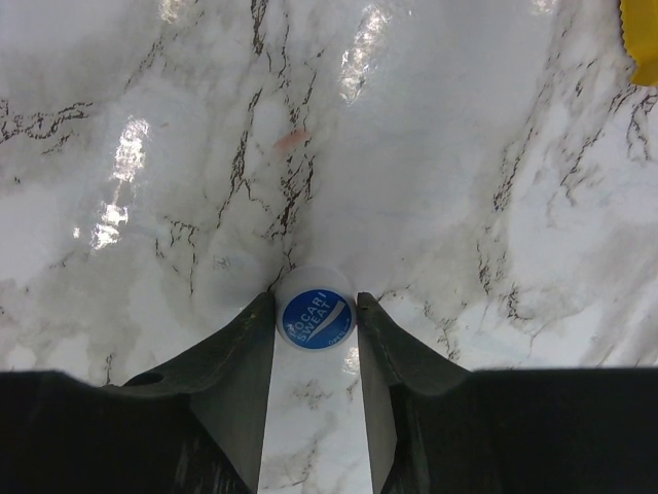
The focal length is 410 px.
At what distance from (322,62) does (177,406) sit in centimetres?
10.8

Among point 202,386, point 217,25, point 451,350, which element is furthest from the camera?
point 451,350

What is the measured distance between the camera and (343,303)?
140mm

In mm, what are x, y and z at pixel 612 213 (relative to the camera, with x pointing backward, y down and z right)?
(-160, -14, 112)

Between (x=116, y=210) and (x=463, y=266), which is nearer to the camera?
(x=116, y=210)

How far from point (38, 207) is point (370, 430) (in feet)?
0.407

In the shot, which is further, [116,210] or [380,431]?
[116,210]

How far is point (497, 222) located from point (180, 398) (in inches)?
5.24

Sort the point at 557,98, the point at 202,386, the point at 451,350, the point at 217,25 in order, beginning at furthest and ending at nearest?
the point at 451,350 > the point at 557,98 > the point at 217,25 > the point at 202,386

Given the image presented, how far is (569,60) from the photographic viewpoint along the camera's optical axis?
0.135 metres

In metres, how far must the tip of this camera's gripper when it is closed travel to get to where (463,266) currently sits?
0.060

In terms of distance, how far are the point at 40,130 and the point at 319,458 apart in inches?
6.75

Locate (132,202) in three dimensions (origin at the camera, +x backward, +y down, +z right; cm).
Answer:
(-13.3, -1.6, -6.6)

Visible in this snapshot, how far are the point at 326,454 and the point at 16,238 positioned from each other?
0.153 meters

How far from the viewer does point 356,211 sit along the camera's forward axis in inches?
5.71

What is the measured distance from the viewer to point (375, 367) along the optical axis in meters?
0.086

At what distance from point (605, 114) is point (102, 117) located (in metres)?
0.171

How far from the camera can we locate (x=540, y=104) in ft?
0.458

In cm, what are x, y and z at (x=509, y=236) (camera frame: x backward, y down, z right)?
(-15.8, -0.5, 7.0)

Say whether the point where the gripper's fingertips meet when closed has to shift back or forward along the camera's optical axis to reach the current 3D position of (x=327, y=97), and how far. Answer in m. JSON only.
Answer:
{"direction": "back", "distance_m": 0.020}

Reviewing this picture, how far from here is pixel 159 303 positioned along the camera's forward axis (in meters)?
0.148

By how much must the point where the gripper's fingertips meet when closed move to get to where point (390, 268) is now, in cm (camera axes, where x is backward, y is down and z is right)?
(-0.6, -1.2, 2.8)

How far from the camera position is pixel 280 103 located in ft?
0.420

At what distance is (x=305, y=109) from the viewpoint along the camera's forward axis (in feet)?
0.426

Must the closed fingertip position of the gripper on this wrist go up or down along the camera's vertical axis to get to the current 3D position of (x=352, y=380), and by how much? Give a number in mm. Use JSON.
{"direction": "down", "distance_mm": 37}

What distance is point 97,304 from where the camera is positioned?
0.145 metres

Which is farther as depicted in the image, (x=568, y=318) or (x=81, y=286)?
(x=568, y=318)
